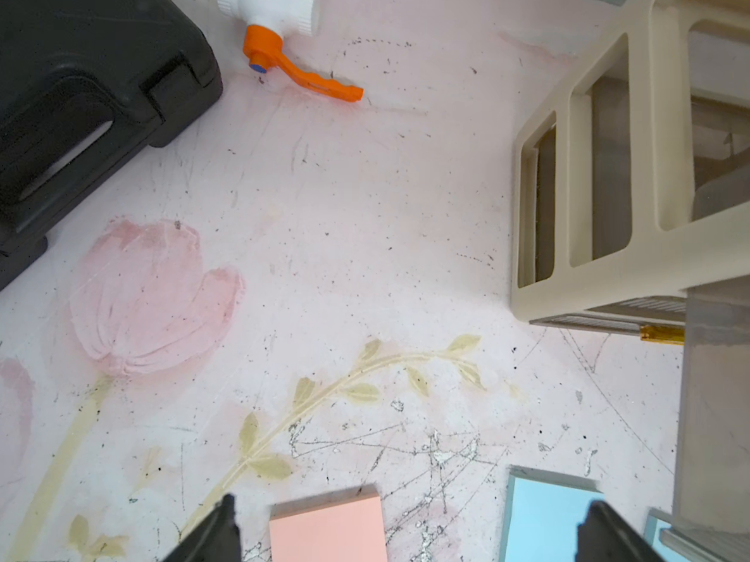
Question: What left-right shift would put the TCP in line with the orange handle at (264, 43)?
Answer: Looks like 11.0 cm to the left.

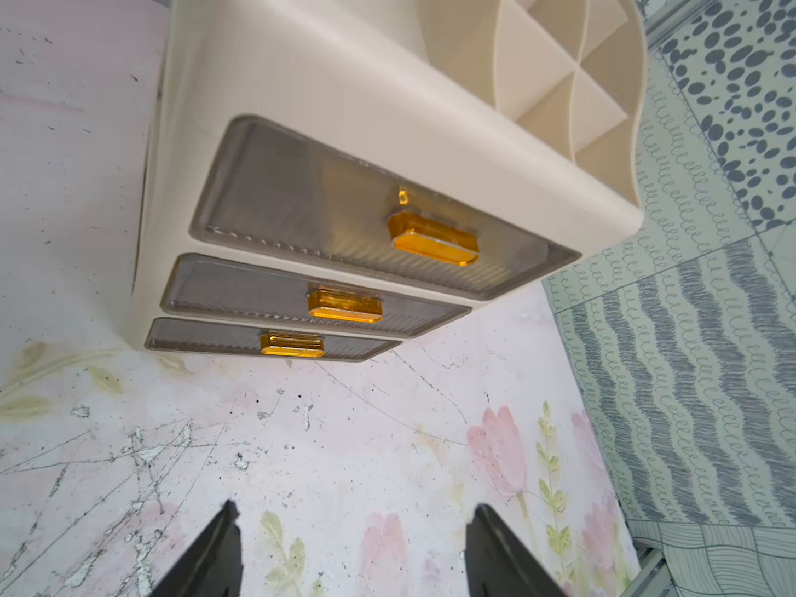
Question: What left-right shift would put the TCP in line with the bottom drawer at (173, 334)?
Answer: Looks like 11.9 cm to the left.

